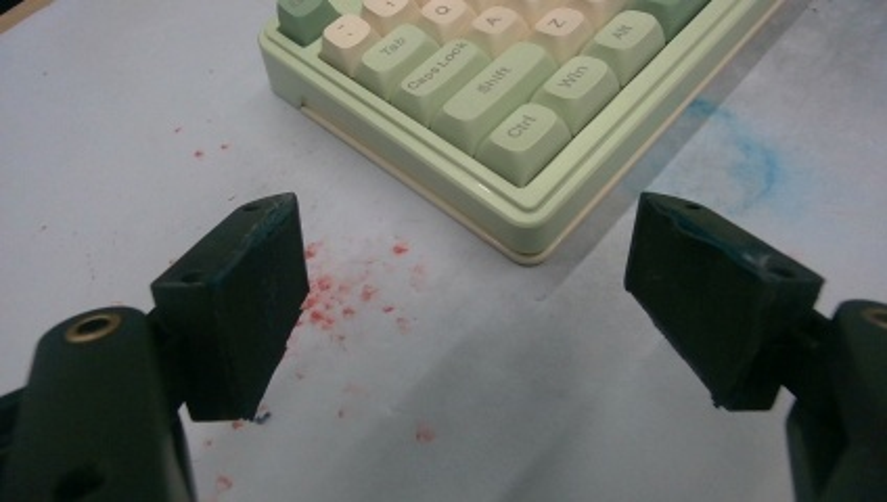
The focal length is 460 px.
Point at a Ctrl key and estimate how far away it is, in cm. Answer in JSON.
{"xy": [521, 145], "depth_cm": 12.2}
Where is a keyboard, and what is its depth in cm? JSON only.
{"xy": [507, 99], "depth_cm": 13.3}
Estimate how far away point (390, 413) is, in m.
0.12
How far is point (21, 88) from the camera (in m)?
0.25
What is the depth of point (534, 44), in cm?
14.0
